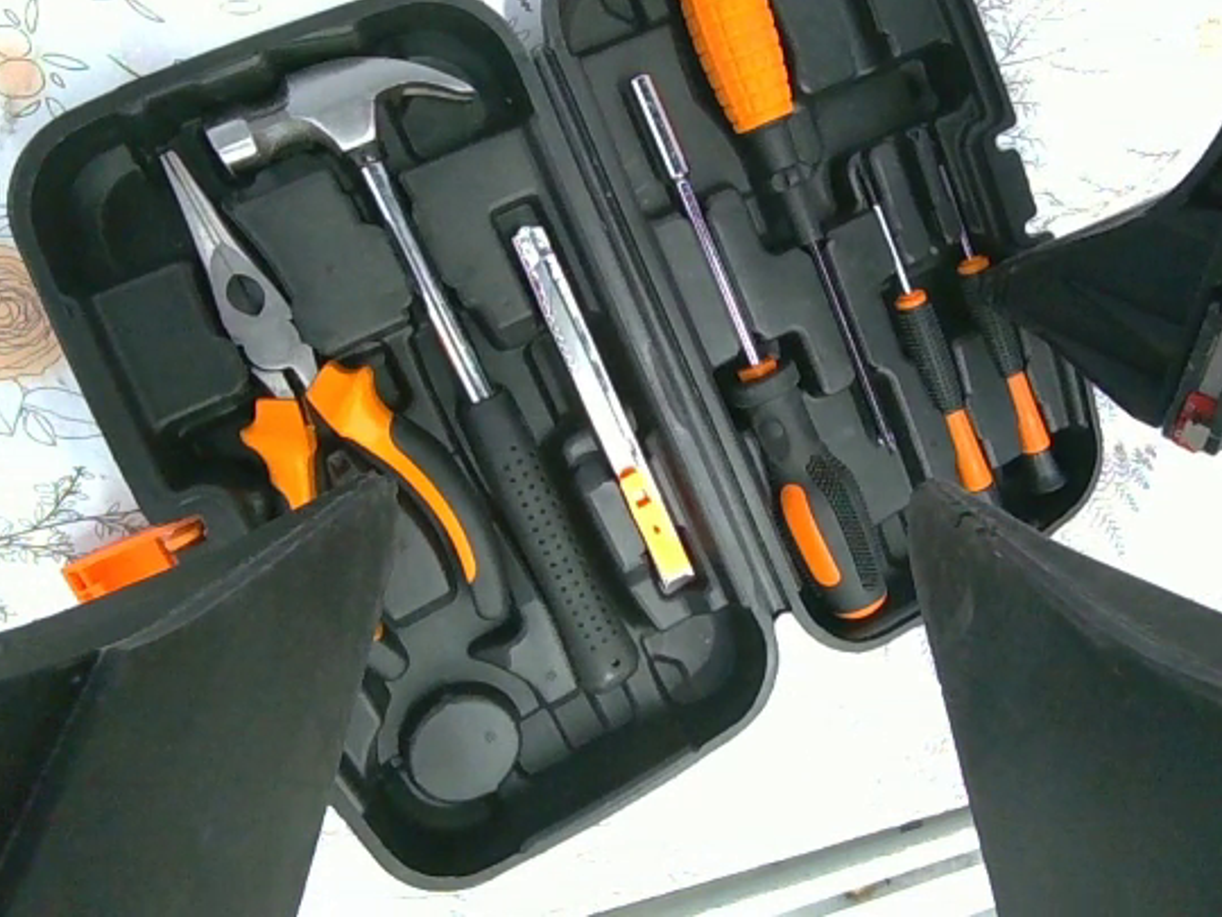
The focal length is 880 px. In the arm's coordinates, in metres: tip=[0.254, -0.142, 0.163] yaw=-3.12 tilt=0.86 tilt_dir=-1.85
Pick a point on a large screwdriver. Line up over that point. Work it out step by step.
Large screwdriver: at (818, 496)
Spot straight below the gripper: (518, 418)
Error right in the image ≈ 0.098 m
Error up in the image ≈ -0.029 m
Image right, in the arm's axes = (cos(yaw), sin(yaw)) = (cos(-3.12), sin(-3.12)) = (-1.000, -0.022)
Image up, in the arm's axes = (-sin(yaw), cos(yaw)) = (0.022, -1.000)
Move = error right × image right + error up × image up = 0.098 × (-1.000, -0.022) + (-0.029) × (0.022, -1.000) = (-0.099, 0.027) m
New position = tip + move = (0.254, -0.142) + (-0.099, 0.027) = (0.155, -0.115) m
Distance to move = √((-0.099)² + 0.027²) = 0.103 m
Already lined up (within 0.02 m)? 0.103 ≥ 0.02, so no
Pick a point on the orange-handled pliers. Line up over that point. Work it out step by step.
Orange-handled pliers: at (336, 395)
Spot straight below the gripper: (518, 418)
Error right in the image ≈ -0.053 m
Error up in the image ≈ 0.009 m
Image right, in the arm's axes = (cos(yaw), sin(yaw)) = (cos(-3.12), sin(-3.12)) = (-1.000, -0.022)
Image up, in the arm's axes = (-sin(yaw), cos(yaw)) = (0.022, -1.000)
Move = error right × image right + error up × image up = -0.053 × (-1.000, -0.022) + 0.009 × (0.022, -1.000) = (0.053, -0.008) m
New position = tip + move = (0.254, -0.142) + (0.053, -0.008) = (0.307, -0.150) m
Distance to move = √(0.053² + (-0.008)²) = 0.054 m
Already lined up (within 0.02 m)? 0.054 ≥ 0.02, so no
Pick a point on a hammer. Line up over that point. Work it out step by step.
Hammer: at (331, 100)
Spot straight below the gripper: (518, 418)
Error right in the image ≈ -0.052 m
Error up in the image ≈ 0.092 m
Image right, in the arm's axes = (cos(yaw), sin(yaw)) = (cos(-3.12), sin(-3.12)) = (-1.000, -0.022)
Image up, in the arm's axes = (-sin(yaw), cos(yaw)) = (0.022, -1.000)
Move = error right × image right + error up × image up = -0.052 × (-1.000, -0.022) + 0.092 × (0.022, -1.000) = (0.054, -0.091) m
New position = tip + move = (0.254, -0.142) + (0.054, -0.091) = (0.308, -0.233) m
Distance to move = √(0.054² + (-0.091)²) = 0.106 m
Already lined up (within 0.02 m)? 0.106 ≥ 0.02, so no
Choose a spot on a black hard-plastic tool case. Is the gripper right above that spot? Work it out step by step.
Black hard-plastic tool case: at (480, 757)
Spot straight below the gripper: (518, 418)
Error right in the image ≈ -0.013 m
Error up in the image ≈ -0.109 m
Image right, in the arm's axes = (cos(yaw), sin(yaw)) = (cos(-3.12), sin(-3.12)) = (-1.000, -0.022)
Image up, in the arm's axes = (-sin(yaw), cos(yaw)) = (0.022, -1.000)
Move = error right × image right + error up × image up = -0.013 × (-1.000, -0.022) + (-0.109) × (0.022, -1.000) = (0.011, 0.109) m
New position = tip + move = (0.254, -0.142) + (0.011, 0.109) = (0.265, -0.033) m
Distance to move = √(0.011² + 0.109²) = 0.110 m
Lined up (within 0.02 m)? 0.110 ≥ 0.02, so no
